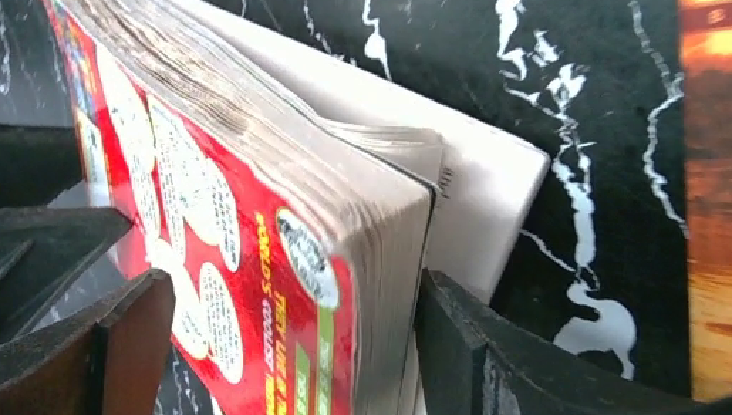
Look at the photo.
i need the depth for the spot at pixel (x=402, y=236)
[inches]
5.1 in
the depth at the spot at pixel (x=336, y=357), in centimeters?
13.6 cm
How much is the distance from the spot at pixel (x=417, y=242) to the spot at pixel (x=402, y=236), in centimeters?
0.6 cm
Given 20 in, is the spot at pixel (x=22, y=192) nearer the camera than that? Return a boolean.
True
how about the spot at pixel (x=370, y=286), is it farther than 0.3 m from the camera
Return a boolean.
False
